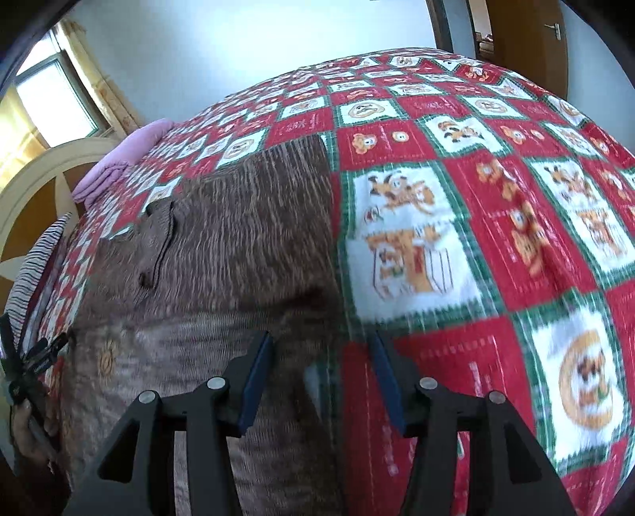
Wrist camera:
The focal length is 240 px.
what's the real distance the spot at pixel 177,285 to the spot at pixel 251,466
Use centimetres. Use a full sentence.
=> The 3D distance between the spot at pixel 177,285 and the spot at pixel 251,466 comes to 15.0 cm.
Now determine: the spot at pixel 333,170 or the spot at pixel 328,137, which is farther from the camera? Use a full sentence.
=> Seen from the camera, of the spot at pixel 333,170 and the spot at pixel 328,137 the further one is the spot at pixel 328,137.
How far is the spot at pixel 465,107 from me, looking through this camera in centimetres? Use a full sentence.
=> By my estimate, the spot at pixel 465,107 is 22.8 cm from the camera.
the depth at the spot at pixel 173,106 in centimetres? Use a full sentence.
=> The distance from the camera to the spot at pixel 173,106 comes out to 134.8 cm.
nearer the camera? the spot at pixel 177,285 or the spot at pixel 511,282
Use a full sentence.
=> The spot at pixel 177,285 and the spot at pixel 511,282 differ in depth, and the closer of them is the spot at pixel 511,282.
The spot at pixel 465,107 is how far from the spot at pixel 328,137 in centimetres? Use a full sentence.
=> The spot at pixel 465,107 lies at a distance from the spot at pixel 328,137 of about 20.1 cm.
